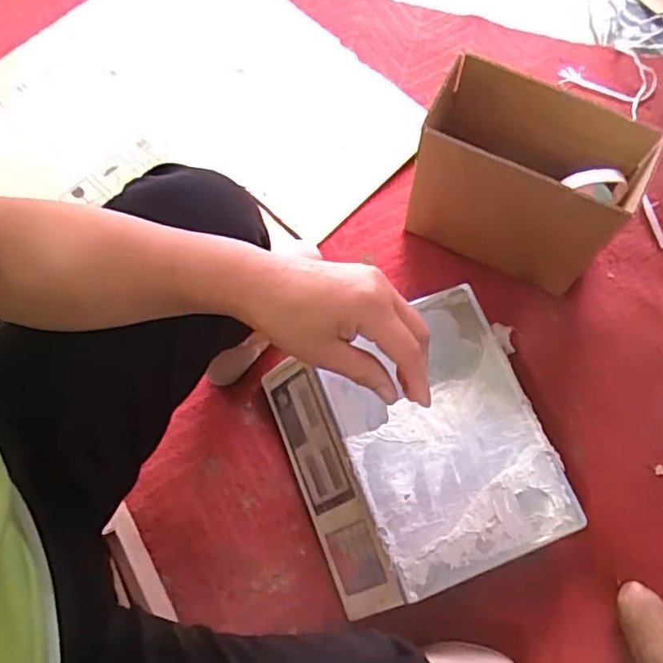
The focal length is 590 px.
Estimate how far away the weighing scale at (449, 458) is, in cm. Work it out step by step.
Edge pixels: (411, 303), (523, 555)
True size ≈ 35.2 cm
Size in pixels = √((523 − 411)² + (555 − 303)²) = 276 px
Depth = focal length × true size / size in pixels = 590 × 35.2 / 276 = 75.2 cm
